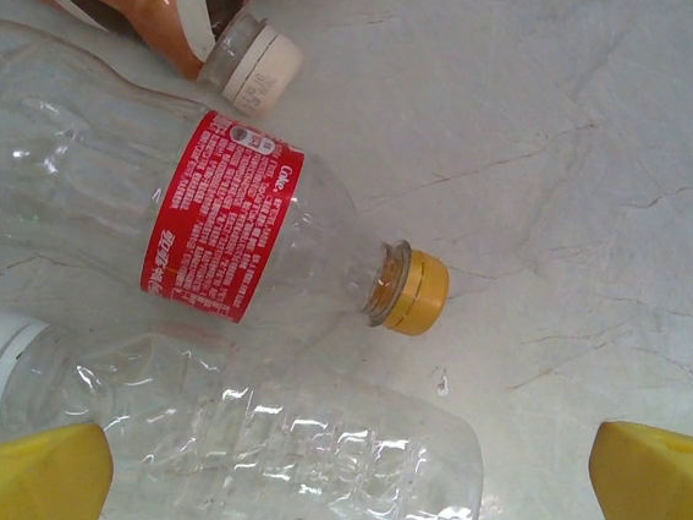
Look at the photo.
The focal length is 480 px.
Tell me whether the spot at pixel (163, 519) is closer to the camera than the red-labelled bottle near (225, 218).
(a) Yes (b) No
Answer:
b
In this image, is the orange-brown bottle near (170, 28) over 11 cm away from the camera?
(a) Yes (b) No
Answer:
a
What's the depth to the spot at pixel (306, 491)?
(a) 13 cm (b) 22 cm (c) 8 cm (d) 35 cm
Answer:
a
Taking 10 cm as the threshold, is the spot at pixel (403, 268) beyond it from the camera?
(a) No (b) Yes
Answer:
b
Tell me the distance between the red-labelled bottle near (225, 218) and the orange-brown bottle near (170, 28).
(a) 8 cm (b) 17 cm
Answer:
a
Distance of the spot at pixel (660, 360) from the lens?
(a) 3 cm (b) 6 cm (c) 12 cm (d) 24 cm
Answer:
d
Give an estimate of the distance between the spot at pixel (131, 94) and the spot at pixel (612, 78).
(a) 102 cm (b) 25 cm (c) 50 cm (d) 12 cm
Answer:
b
